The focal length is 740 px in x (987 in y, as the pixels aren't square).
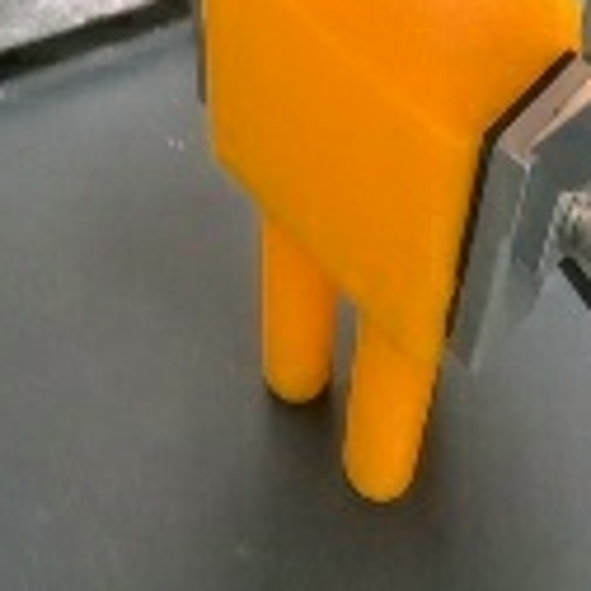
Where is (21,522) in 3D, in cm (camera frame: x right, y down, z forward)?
(-7.0, 4.4, 18.6)

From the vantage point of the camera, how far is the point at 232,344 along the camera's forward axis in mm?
215

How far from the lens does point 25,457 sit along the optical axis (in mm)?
196

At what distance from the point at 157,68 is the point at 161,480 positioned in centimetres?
13.7

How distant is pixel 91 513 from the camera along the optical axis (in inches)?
7.38

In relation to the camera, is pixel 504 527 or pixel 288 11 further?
pixel 504 527

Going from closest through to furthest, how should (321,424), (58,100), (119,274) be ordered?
(321,424)
(119,274)
(58,100)

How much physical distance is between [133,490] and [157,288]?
53mm

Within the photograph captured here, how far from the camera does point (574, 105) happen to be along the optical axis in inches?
3.97

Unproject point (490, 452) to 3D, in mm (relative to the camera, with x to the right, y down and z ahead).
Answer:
(52, 32, 195)

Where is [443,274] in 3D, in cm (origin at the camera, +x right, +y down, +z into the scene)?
(2.5, -0.3, 12.5)

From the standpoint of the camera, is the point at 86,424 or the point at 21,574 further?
the point at 86,424

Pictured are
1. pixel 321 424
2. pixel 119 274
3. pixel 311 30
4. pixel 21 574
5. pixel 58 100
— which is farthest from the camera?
pixel 58 100

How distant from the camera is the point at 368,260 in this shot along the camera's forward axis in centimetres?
13.7

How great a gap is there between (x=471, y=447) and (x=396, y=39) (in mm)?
104

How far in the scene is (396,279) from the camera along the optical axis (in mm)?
132

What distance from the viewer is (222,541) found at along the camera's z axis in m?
0.18

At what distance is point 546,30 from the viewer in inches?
4.85

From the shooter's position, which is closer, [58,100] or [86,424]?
[86,424]

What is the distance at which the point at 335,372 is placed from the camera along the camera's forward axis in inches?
8.22

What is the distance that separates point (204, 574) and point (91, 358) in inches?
2.46

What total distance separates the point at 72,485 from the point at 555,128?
142 mm
